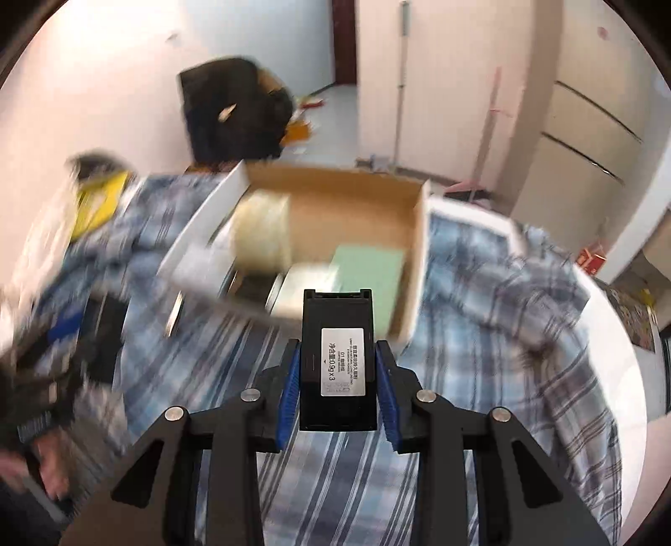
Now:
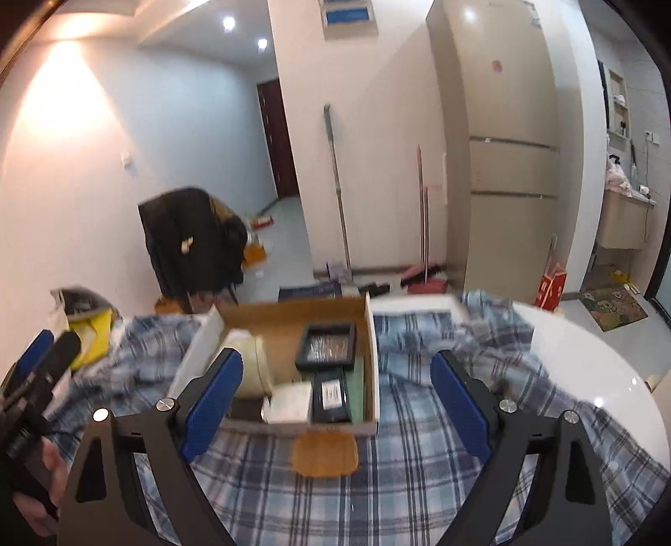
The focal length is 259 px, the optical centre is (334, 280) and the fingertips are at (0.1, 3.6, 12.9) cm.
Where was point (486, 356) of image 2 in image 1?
[542, 305]
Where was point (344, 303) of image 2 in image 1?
[395, 185]
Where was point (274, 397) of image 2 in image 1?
[289, 278]
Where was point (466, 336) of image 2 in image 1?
[522, 273]
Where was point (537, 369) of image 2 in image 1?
[583, 347]
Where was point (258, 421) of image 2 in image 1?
[261, 306]
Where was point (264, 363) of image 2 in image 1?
[285, 231]
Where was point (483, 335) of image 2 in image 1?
[540, 279]
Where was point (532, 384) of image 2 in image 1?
[579, 362]
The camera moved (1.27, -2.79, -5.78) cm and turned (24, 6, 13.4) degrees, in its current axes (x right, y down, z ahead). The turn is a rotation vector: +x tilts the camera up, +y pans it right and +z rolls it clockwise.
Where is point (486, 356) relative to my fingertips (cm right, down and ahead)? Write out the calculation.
Match in image 1: (542, 305)
Lens distortion: too large to triangulate
Depth by eye: about 23.7 cm
Right of the camera: about 16.6 cm
Down from the camera: about 8.3 cm
Offset = (right, down, depth) - fingertips = (16.6, 8.3, 23.7) - (0.1, 3.6, 12.9) = (16.5, 4.7, 10.8) cm
Between the fingers? no
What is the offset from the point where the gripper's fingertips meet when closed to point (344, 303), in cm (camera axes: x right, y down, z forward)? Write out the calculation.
Match in image 1: (395, 185)
Lens distortion: too large to triangulate
Depth by eye: about 35.7 cm
Right of the camera = (x - centre x) * depth / focal length = (344 - 334) * 35.7 / 259 = 1.4 cm
Down from the camera = (y - centre y) * depth / focal length = (303 - 280) * 35.7 / 259 = 3.2 cm
Offset = (right, down, depth) - fingertips = (1.4, 3.2, 35.7) - (0.1, 3.6, 12.9) = (1.3, -0.4, 22.8) cm
Between the fingers? no
